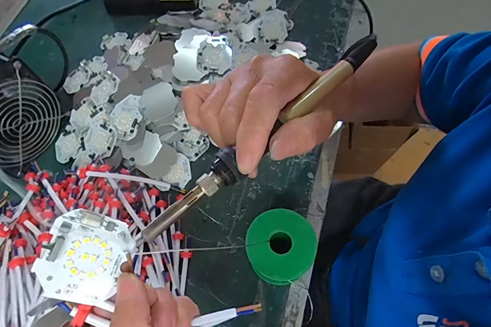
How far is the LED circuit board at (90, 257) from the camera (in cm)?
17.0
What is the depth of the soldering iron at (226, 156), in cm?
19.2
